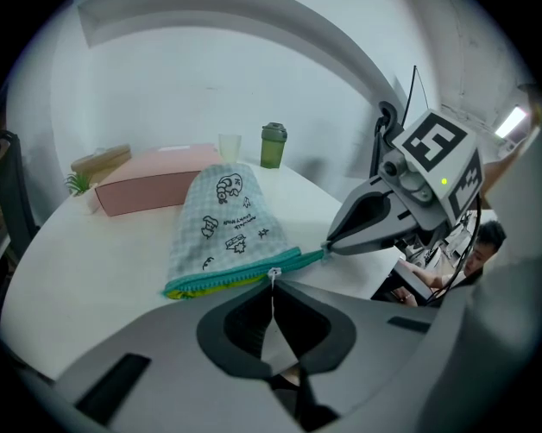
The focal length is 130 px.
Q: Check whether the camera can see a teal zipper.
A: Yes
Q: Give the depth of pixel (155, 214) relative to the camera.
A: 17.3cm
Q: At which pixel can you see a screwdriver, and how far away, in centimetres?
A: Screwdriver not found
